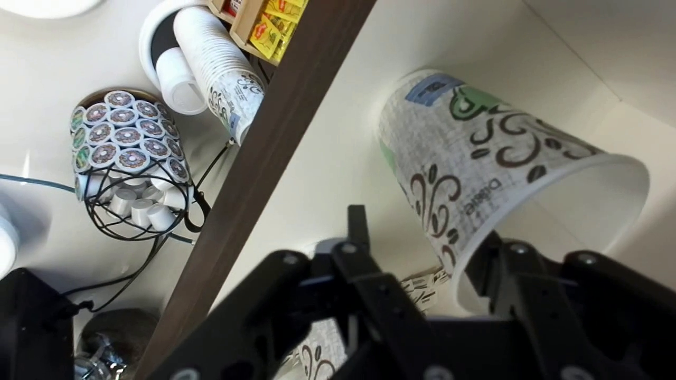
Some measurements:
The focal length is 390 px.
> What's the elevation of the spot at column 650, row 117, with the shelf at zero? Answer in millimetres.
27mm
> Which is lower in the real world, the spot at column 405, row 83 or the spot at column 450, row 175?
The spot at column 405, row 83
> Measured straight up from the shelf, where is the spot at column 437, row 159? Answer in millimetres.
69mm
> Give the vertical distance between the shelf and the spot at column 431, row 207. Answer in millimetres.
82mm
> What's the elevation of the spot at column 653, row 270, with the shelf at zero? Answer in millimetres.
118mm
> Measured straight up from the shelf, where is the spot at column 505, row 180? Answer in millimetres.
100mm
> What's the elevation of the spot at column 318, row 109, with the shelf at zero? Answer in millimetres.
0mm
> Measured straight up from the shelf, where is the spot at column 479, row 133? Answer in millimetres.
75mm
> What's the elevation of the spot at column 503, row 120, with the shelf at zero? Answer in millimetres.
76mm
